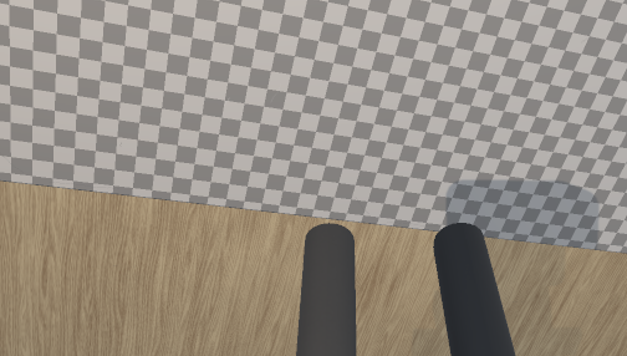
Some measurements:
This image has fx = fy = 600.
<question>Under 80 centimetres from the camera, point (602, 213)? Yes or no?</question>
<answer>Yes.</answer>
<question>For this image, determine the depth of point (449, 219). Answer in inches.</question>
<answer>Looks like 13.6 inches.</answer>
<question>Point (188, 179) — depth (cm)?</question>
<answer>Point (188, 179) sits about 31.2 centimetres away.</answer>
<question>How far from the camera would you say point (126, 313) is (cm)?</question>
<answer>Somewhere near 127.4 centimetres.</answer>
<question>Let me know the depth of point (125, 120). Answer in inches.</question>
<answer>It's roughly 11.4 inches from the lens.</answer>
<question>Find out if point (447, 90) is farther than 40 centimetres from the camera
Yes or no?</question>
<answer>No.</answer>
